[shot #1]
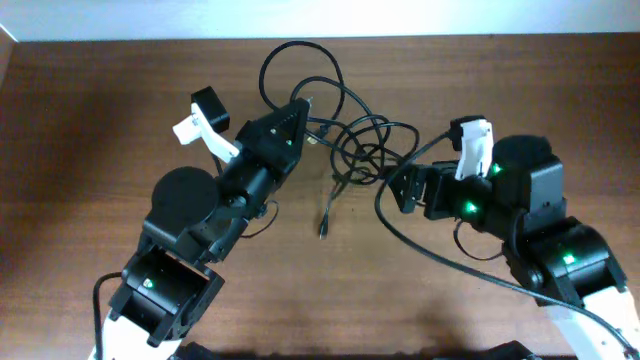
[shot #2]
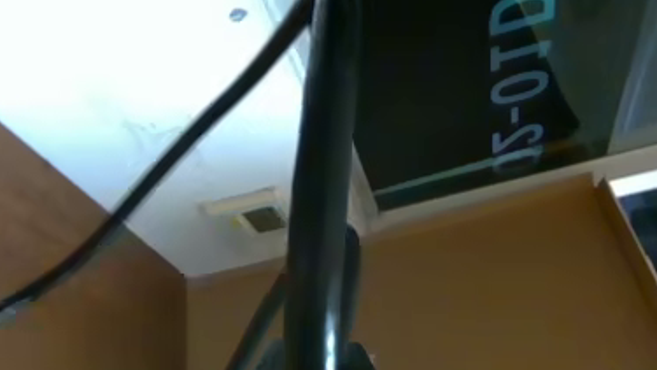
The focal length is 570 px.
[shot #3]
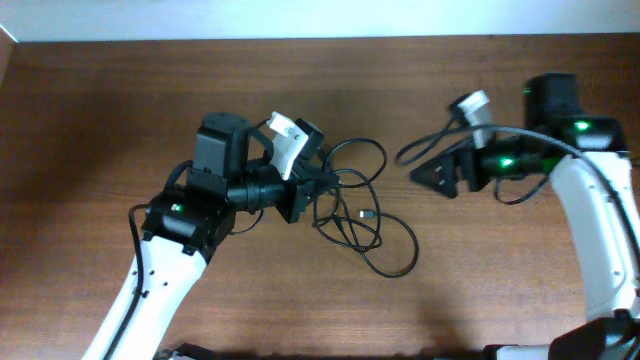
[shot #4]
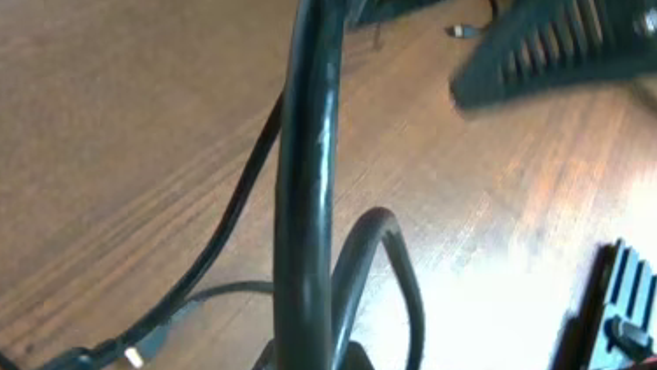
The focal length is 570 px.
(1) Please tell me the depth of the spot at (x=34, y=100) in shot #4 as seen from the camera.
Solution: roughly 39.9cm
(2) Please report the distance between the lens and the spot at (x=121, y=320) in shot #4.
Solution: roughly 35.7cm
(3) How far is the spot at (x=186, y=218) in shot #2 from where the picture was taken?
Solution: roughly 94.9cm
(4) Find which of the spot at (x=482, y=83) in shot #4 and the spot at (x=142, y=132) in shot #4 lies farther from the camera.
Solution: the spot at (x=142, y=132) in shot #4
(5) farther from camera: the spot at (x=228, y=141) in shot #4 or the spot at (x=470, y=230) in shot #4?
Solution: the spot at (x=470, y=230) in shot #4
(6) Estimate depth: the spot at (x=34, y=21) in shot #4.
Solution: roughly 42.9cm
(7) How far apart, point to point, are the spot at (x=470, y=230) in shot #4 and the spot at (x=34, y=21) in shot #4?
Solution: roughly 41.0cm
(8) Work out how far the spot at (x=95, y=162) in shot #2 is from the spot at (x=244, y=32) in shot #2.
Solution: roughly 31.2cm
